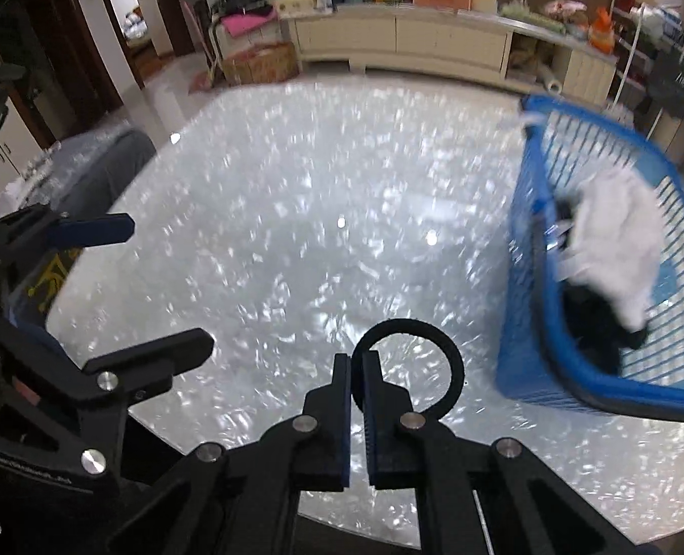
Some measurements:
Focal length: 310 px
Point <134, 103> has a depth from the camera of 1.982 metres.
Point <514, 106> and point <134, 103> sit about 2.898 metres from each other.
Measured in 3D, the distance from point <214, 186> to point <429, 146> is 0.289 metres.
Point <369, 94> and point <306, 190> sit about 0.255 metres from each other.
